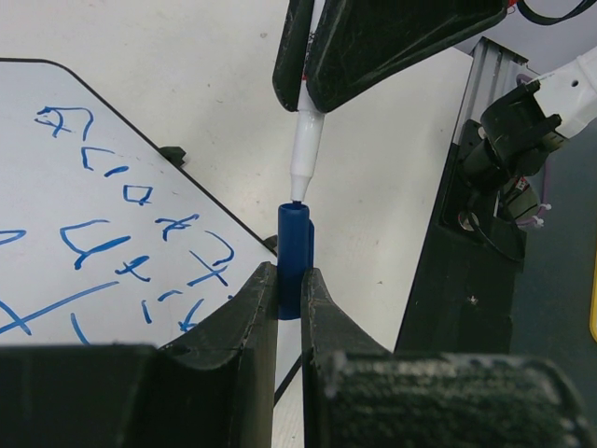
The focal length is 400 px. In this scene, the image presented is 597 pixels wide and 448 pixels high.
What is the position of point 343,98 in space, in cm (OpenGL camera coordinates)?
(1.4, 3.9, -12.5)

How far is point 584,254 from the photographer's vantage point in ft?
1.822

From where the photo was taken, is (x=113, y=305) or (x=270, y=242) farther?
(x=270, y=242)

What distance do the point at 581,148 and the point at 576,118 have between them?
0.302m

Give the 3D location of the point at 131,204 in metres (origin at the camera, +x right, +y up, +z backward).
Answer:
(-0.148, 0.017, -0.359)

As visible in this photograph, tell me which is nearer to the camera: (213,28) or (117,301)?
(117,301)

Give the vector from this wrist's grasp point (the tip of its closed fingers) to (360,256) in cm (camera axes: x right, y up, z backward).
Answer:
(7.6, -1.9, -32.8)

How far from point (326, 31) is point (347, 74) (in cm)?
1.4

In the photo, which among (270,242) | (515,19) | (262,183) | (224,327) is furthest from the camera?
(515,19)

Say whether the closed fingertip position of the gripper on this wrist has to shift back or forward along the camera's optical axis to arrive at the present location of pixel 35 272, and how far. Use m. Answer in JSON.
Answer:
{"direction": "forward", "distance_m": 0.117}

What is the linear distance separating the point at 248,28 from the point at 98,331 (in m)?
0.492

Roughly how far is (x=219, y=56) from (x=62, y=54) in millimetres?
193

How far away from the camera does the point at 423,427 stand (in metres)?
0.029

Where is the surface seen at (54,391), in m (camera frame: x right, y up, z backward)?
(-0.019, -0.013, -0.032)

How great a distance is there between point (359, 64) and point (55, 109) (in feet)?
1.238

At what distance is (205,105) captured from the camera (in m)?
0.519

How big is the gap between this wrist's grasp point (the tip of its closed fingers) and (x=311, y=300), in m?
0.044

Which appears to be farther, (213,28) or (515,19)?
(515,19)

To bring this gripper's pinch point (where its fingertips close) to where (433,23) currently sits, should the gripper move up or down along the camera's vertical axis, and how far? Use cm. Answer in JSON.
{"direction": "up", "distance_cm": 8.7}

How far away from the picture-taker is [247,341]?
79 mm

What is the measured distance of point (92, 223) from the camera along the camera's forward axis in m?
0.321

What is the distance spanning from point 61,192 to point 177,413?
34.0 centimetres

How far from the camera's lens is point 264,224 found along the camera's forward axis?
46.7 centimetres

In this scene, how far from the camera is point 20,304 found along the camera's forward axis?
0.246 meters

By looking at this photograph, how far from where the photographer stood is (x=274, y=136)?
0.523 metres

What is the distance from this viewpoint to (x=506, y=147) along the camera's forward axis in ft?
1.501

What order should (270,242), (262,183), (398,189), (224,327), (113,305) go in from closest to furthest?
1. (224,327)
2. (113,305)
3. (270,242)
4. (262,183)
5. (398,189)
